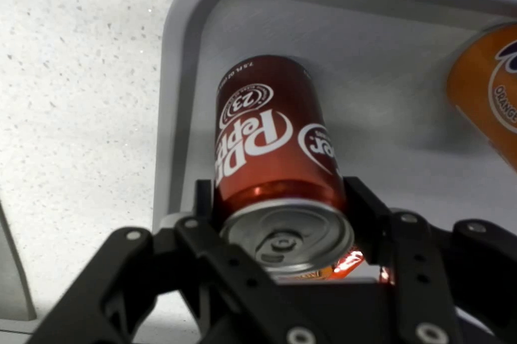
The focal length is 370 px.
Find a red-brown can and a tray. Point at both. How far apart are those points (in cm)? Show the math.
Red-brown can: pixel (280, 200), depth: about 13.1 cm
Tray: pixel (378, 37), depth: about 20.3 cm
Offset across the image: about 10.8 cm
Depth offset = 20.3 - 13.1 = 7.2 cm
Straight-line distance = sqrt(offset across the image^2 + depth offset^2) = sqrt(10.8^2 + 7.2^2) = 13.0 cm
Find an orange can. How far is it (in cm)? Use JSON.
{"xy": [488, 75], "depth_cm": 18.2}
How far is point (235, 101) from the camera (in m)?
0.180
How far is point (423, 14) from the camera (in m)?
0.195
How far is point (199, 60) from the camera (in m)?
0.216
